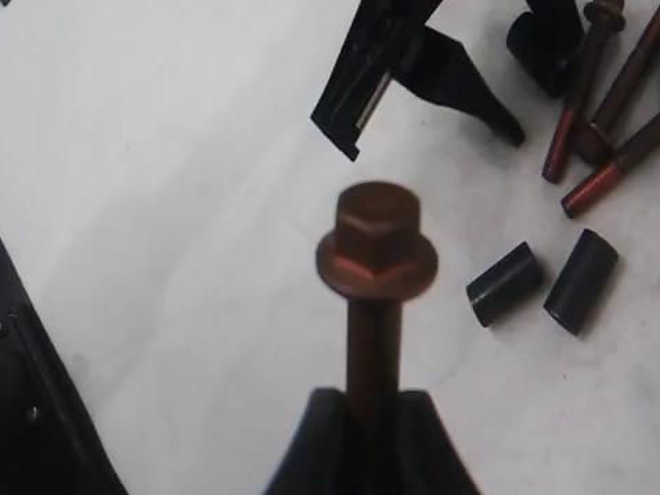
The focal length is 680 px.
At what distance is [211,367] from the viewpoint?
0.40 meters

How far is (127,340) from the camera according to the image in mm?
432

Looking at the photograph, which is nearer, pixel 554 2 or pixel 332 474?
pixel 332 474

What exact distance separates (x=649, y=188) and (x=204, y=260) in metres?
0.25

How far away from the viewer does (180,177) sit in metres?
0.43

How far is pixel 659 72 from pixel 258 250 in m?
0.22

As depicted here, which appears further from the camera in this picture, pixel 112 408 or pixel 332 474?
pixel 112 408

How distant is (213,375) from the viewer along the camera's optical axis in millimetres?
393

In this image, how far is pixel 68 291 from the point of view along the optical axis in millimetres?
468

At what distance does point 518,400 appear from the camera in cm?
28.7

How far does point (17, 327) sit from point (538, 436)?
0.35m

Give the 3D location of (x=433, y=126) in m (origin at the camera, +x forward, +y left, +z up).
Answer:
(0.330, -0.050, 0.059)

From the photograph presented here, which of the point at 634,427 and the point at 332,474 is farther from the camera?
the point at 634,427

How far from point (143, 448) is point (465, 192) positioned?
24.0 cm

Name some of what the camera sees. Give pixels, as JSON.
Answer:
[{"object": "bolt", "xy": [377, 248]}]

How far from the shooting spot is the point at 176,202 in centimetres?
42.9

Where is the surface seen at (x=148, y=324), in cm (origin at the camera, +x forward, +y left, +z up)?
(42.5, 10.8, -4.6)

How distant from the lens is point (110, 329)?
1.450 feet
